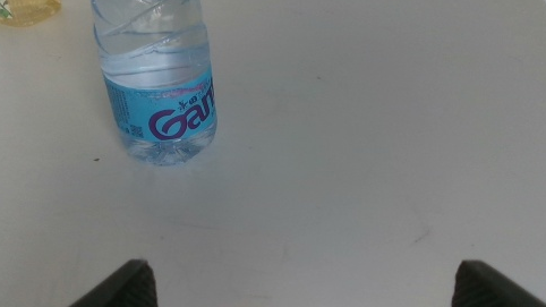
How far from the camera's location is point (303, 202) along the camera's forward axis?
0.32 meters

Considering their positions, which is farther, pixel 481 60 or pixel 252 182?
pixel 481 60

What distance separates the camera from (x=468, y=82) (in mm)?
431

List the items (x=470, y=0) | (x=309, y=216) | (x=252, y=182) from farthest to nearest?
(x=470, y=0)
(x=252, y=182)
(x=309, y=216)

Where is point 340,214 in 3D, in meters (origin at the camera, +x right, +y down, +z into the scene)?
(0.041, 0.037, 0.311)

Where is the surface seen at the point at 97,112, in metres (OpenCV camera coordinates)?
(-0.133, -0.031, 0.392)

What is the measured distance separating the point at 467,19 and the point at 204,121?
13.12 inches

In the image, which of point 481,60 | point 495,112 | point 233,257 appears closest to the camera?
point 233,257

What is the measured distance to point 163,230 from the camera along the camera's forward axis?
0.30 metres

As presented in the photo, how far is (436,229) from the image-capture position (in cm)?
30.3

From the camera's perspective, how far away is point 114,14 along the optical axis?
27.5 centimetres

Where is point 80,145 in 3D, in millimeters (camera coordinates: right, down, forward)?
(-134, -6, 362)

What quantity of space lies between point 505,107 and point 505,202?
0.370 feet

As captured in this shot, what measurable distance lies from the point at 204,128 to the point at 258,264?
0.10 m

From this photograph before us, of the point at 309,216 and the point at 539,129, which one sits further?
the point at 539,129

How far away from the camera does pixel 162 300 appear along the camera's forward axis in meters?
0.26

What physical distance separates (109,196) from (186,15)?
0.12m

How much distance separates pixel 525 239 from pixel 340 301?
119mm

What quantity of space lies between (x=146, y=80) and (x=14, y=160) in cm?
12.5

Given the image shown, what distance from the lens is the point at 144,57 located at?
11.16 inches

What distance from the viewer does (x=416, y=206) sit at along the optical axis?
31.7 centimetres

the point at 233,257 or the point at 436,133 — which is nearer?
the point at 233,257

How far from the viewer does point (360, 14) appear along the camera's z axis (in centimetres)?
53.3
